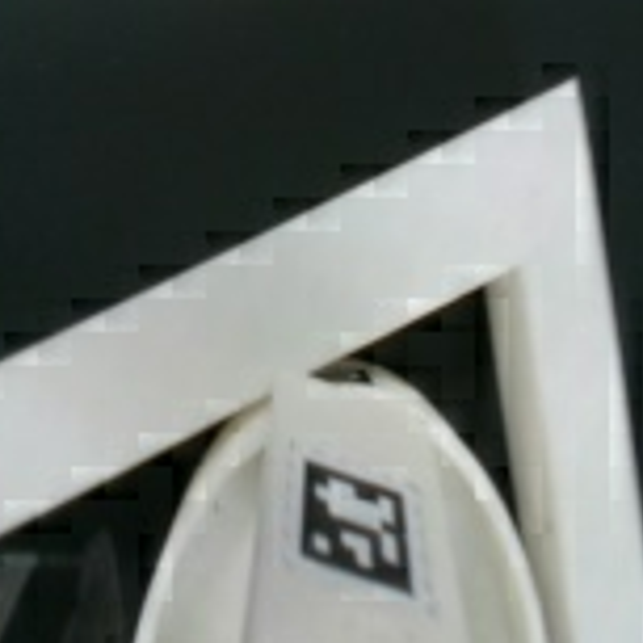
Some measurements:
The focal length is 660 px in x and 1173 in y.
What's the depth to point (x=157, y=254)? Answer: Estimated at 17.8 centimeters.
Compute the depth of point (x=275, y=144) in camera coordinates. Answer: 17.9 centimeters or so.
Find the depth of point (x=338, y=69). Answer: That's 17.9 centimeters.
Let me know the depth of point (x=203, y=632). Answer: Maybe 17.3 centimeters.
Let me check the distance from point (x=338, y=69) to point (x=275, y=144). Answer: About 2.1 centimeters.
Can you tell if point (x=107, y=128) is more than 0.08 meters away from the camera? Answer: Yes
